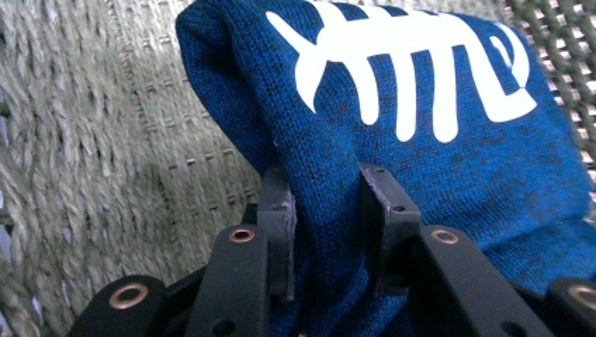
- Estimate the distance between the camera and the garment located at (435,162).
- 101 millimeters
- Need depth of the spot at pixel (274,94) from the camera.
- 85 millimeters
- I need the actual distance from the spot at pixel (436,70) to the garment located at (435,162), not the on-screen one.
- 32 millimeters
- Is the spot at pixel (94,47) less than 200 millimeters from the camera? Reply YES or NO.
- YES
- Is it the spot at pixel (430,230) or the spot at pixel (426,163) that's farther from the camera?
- the spot at pixel (426,163)
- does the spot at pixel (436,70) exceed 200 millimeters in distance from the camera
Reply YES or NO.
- NO
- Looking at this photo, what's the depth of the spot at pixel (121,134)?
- 143 millimeters
